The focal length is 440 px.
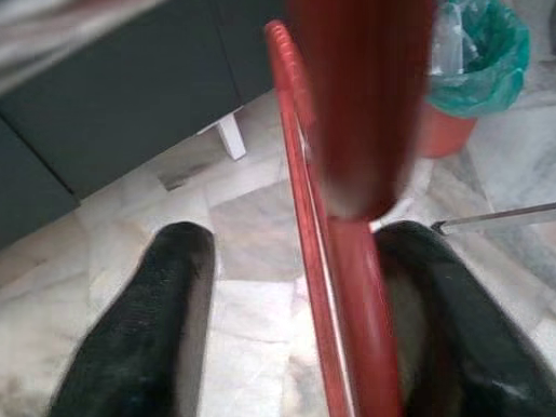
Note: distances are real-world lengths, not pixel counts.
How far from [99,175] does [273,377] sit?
512mm

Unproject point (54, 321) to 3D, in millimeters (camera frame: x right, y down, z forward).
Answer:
(-495, 251, 952)

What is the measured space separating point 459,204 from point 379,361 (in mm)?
959

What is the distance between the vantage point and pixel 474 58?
91.5cm

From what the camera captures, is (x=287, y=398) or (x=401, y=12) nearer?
(x=401, y=12)

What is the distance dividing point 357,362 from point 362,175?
31 millimetres

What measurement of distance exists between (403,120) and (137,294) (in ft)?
0.157

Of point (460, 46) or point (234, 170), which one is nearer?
point (460, 46)

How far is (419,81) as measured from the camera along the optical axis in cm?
6.0

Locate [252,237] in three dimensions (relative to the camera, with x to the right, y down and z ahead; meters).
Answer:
(-0.058, 0.067, 0.994)

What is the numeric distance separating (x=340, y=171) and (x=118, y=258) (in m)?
1.028

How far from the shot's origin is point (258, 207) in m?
1.037

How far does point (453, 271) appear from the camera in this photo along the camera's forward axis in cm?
7.7

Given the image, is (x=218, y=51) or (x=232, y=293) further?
(x=232, y=293)

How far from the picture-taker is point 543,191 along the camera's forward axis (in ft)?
3.089

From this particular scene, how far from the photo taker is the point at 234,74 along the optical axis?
85.6 centimetres

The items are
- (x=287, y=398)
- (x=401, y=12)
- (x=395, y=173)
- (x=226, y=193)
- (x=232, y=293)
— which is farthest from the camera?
(x=226, y=193)

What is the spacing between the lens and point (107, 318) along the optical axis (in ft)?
0.210

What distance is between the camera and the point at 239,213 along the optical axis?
1036 mm

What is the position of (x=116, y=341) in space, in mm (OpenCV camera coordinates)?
(-22, 18, 59)

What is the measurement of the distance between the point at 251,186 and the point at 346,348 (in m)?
1.007

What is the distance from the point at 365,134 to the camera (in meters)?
0.066

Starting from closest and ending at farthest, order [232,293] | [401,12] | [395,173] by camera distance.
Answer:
1. [401,12]
2. [395,173]
3. [232,293]
